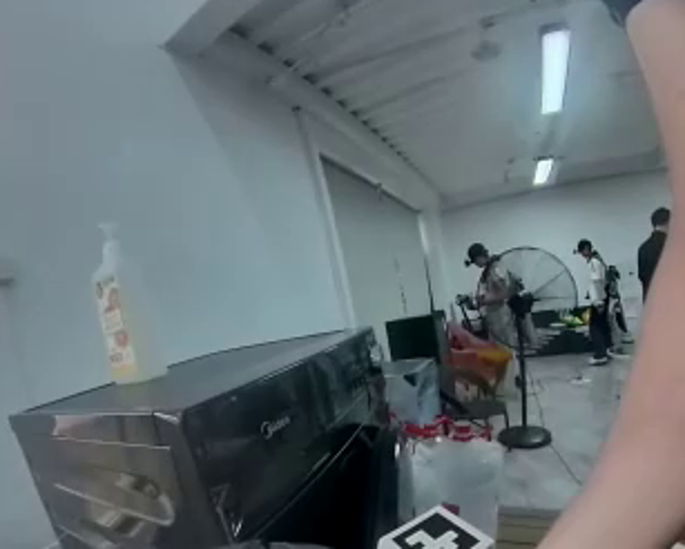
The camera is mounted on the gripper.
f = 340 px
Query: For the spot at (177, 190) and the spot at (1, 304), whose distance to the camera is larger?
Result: The spot at (177, 190).
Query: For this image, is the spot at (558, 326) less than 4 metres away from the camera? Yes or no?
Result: No.
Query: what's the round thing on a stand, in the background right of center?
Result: a big pedestal fan
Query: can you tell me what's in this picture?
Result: a pump bottle sits on a dark midea appliance by a pale wall, with an arm close to the camera on the right and a few people and a large fan further back in the room.
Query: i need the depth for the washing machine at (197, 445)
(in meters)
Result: 0.24 metres.
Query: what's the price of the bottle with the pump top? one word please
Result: unknown
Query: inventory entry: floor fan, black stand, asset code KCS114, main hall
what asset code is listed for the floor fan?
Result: KCS114
